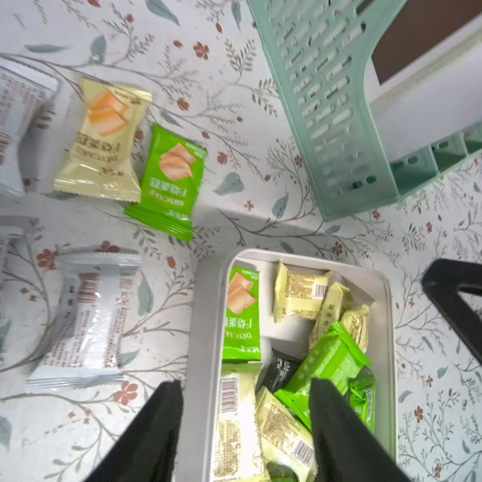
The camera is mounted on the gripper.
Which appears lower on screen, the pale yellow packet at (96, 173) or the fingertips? The fingertips.
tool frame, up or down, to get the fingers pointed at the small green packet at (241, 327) Down.
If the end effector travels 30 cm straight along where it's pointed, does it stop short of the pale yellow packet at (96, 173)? Nope.
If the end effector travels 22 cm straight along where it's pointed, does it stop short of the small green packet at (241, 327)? Nope.
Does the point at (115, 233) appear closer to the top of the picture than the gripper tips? Yep.
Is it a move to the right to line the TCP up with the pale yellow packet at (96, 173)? Nope.
